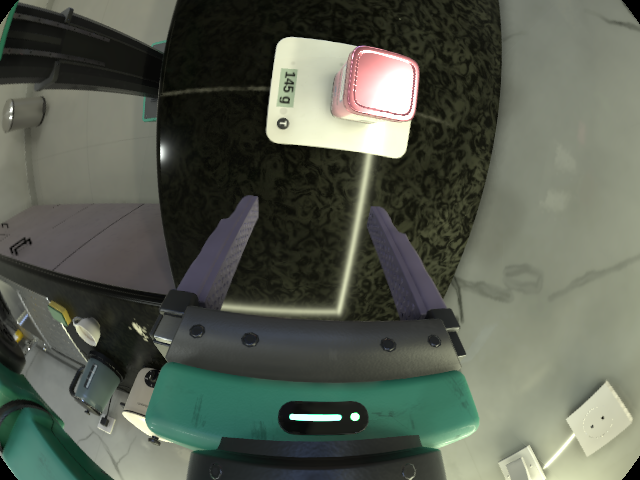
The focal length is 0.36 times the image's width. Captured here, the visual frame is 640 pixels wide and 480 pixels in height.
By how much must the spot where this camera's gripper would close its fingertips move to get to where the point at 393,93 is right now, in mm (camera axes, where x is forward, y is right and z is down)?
(30, 79, -129)

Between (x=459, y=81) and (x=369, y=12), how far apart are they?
200mm

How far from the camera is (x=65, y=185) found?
94.6 cm

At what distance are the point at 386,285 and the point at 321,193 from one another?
0.243 metres

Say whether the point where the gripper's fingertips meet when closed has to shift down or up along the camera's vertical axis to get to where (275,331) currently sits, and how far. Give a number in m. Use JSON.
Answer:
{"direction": "down", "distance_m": 0.045}

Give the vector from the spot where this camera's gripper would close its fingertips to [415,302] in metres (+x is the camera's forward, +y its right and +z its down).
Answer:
(-0.080, 0.043, 0.047)

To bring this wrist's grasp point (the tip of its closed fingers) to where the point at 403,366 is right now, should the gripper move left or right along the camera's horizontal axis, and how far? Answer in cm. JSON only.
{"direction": "right", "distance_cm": 2.6}

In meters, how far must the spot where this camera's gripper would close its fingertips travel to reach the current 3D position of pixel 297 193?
0.212

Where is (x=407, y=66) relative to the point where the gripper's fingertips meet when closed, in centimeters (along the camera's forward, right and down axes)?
(1.7, 9.6, -16.0)

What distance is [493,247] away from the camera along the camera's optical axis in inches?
14.60

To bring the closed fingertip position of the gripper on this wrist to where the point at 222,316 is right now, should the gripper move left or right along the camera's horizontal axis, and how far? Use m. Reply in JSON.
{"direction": "left", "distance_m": 0.023}

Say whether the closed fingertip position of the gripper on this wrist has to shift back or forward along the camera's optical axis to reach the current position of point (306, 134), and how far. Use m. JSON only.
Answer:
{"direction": "forward", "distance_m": 0.147}

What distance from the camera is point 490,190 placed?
0.379 metres

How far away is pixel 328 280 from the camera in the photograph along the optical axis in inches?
17.74

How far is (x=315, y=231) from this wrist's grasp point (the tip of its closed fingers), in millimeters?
235

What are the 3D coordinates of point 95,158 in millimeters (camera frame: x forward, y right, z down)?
(940, -1460, -530)

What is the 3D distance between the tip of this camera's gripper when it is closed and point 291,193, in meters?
0.213

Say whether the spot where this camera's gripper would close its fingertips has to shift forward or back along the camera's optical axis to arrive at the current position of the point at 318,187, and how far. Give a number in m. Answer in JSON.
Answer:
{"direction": "forward", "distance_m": 0.202}

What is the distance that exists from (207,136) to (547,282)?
587 millimetres

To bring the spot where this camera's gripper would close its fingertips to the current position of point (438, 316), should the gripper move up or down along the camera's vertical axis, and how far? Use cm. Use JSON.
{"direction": "down", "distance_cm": 5.0}
